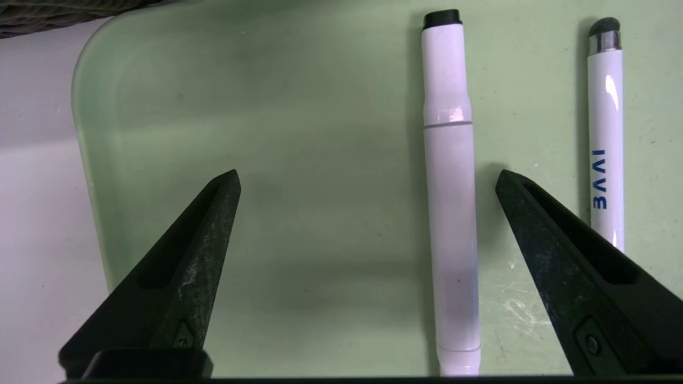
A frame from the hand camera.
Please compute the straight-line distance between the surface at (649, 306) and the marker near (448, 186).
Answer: 5.7 centimeters.
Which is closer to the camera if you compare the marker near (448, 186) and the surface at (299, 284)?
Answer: The marker near (448, 186).
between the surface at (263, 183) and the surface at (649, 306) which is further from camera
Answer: The surface at (263, 183).
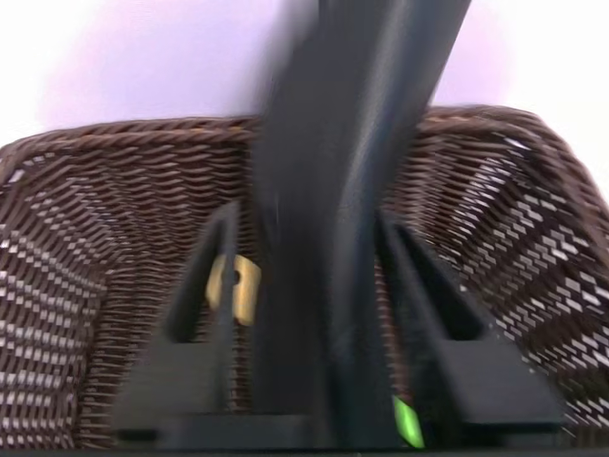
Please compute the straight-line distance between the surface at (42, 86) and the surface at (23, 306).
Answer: 11.5 centimeters.
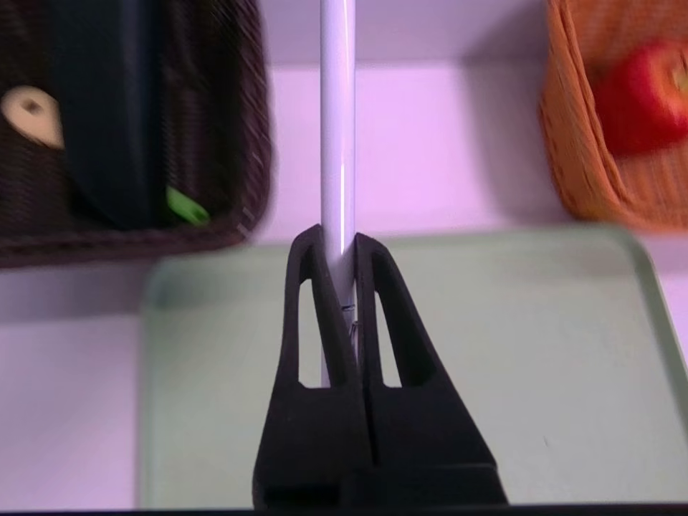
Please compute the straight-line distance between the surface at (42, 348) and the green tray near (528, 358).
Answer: 34.9 centimeters.
